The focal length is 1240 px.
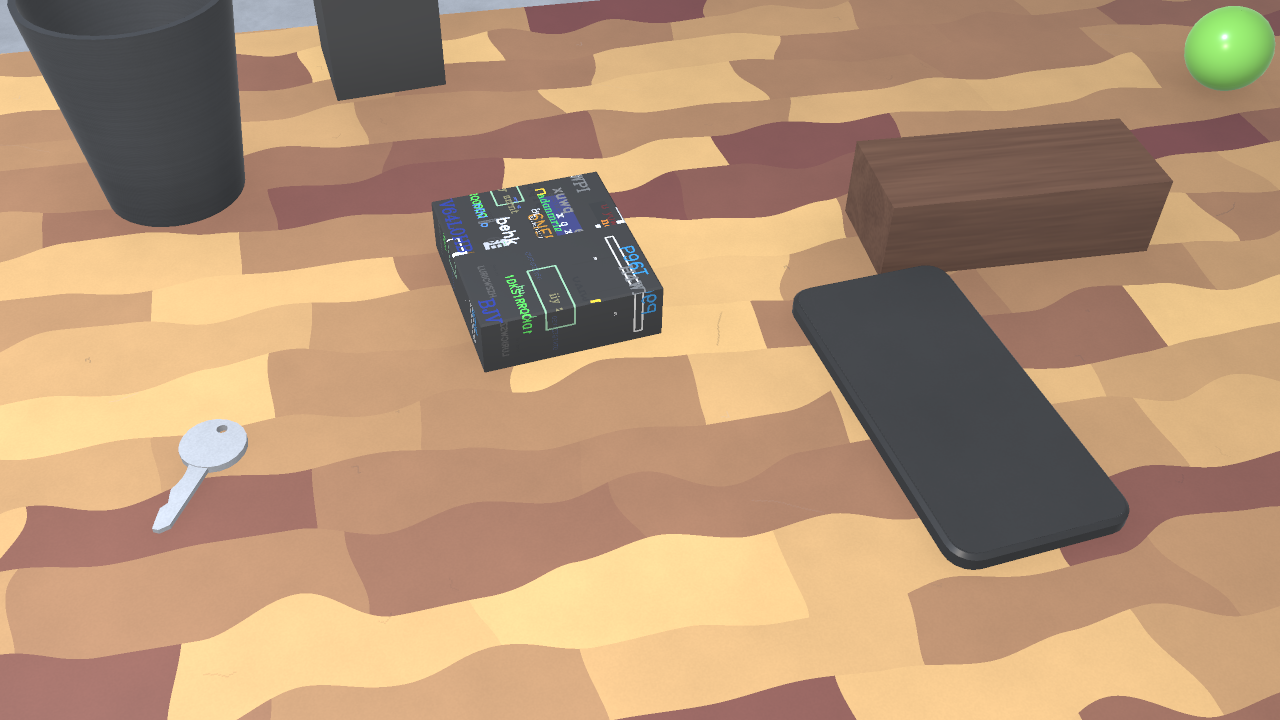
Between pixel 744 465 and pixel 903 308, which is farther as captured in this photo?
pixel 903 308

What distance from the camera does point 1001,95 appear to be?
647 millimetres

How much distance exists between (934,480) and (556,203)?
0.197 meters

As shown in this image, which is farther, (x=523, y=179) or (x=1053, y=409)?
(x=523, y=179)

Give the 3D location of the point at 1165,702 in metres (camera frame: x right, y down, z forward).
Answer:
(0.164, 0.107, 0.386)

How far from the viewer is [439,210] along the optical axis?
1.709 ft

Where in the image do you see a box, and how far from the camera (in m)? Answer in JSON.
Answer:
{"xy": [546, 270], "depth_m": 0.494}

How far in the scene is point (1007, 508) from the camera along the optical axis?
0.431 m

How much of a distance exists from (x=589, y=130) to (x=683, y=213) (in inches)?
3.18

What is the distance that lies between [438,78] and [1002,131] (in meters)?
0.282

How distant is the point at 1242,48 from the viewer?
62.4cm

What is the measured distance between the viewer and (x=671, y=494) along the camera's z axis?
44.3 centimetres

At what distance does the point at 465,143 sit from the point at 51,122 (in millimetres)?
204

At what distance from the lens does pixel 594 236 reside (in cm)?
51.0

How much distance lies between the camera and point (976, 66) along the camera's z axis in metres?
0.668

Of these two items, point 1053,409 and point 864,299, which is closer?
point 1053,409

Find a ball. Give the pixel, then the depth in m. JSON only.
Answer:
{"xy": [1229, 48], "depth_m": 0.626}

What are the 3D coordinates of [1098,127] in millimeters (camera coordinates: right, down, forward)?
(206, -104, 557)

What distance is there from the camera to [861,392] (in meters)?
0.471
